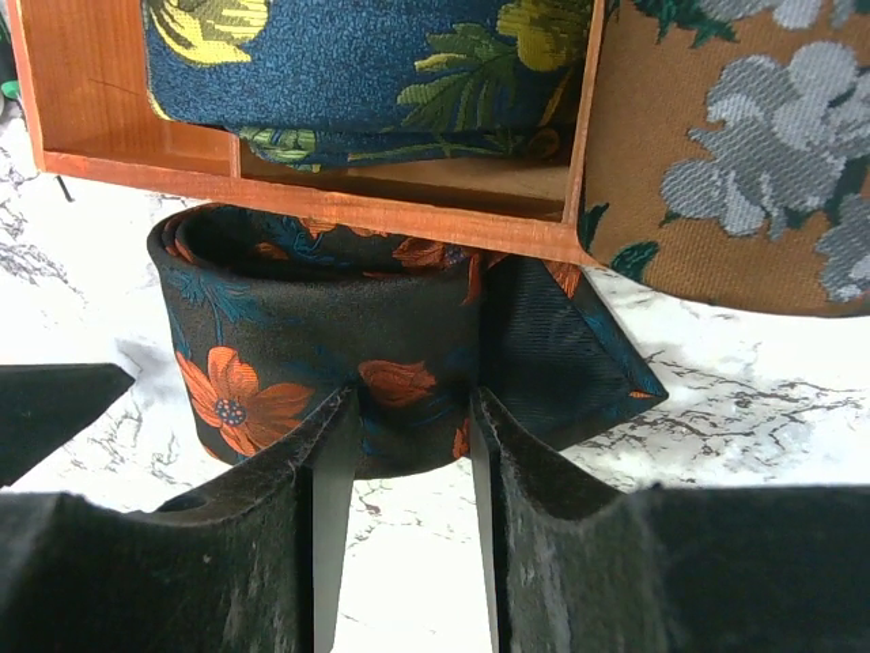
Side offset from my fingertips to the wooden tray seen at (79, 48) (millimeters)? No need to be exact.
left 109 mm
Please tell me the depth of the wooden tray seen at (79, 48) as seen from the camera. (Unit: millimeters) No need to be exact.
168 mm
